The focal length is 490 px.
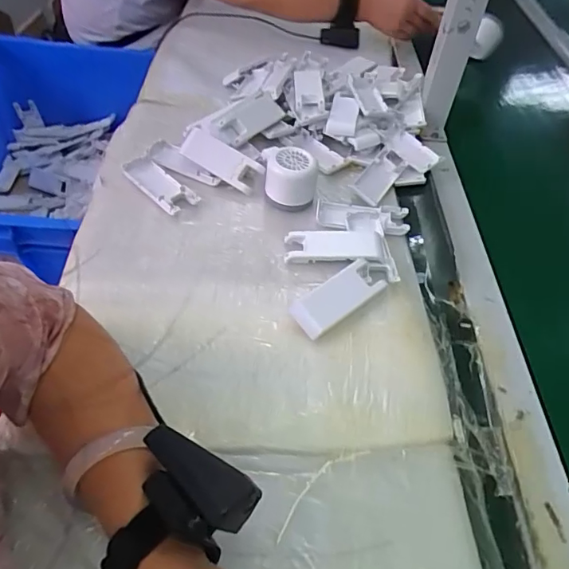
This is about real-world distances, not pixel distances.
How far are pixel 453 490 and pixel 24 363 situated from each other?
315mm

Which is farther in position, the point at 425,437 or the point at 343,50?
the point at 343,50

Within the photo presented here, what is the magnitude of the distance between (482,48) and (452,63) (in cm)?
22.8

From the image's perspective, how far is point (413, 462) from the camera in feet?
1.237

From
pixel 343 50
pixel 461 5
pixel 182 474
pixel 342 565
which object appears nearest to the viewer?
pixel 182 474

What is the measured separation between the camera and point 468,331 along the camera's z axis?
0.482m

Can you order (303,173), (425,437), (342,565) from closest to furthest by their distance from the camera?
1. (342,565)
2. (425,437)
3. (303,173)

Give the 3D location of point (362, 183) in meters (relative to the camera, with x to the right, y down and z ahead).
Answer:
(0.095, -0.122, 0.592)

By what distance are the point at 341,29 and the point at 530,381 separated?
68.5 centimetres

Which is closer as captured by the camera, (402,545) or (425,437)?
(402,545)

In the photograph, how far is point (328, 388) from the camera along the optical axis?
40.9 cm

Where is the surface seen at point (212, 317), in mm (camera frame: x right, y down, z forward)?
(-66, 30, 450)

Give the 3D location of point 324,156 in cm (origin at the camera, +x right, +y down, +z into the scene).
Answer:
(5.3, -16.7, 64.1)

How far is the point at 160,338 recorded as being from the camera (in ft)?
1.411

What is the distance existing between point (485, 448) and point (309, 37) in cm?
75.7

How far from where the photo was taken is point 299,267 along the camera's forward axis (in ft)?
1.664

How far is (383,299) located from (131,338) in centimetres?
23.7

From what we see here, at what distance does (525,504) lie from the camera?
37.0 centimetres

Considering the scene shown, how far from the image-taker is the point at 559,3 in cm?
192.5

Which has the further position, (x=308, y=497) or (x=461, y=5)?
(x=461, y=5)

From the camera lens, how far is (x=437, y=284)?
510 millimetres

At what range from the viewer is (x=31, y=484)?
0.340 meters

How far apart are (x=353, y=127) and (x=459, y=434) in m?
0.407
